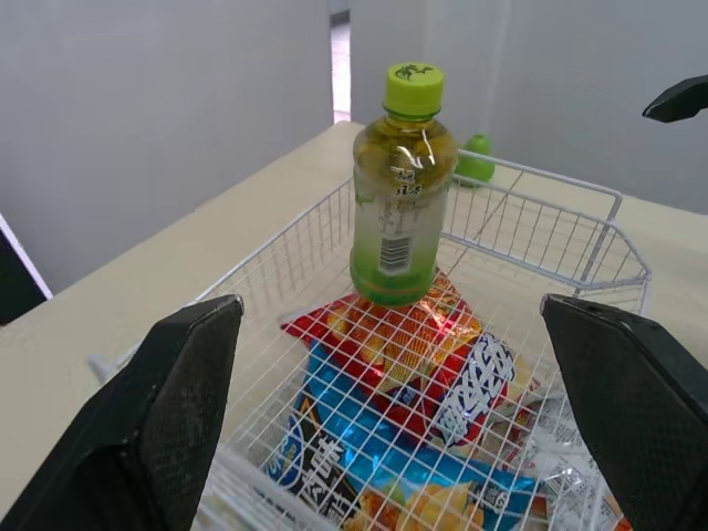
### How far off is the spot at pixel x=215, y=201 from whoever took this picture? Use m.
0.709 m.

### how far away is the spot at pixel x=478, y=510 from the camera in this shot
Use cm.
It's roughly 25.4 cm from the lens.

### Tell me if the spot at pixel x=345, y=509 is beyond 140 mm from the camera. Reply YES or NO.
YES

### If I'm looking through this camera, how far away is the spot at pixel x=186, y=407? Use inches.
That's 2.7 in.

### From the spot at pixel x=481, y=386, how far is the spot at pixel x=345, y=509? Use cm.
Estimated: 13.3 cm.

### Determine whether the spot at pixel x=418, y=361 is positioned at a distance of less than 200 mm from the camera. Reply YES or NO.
NO

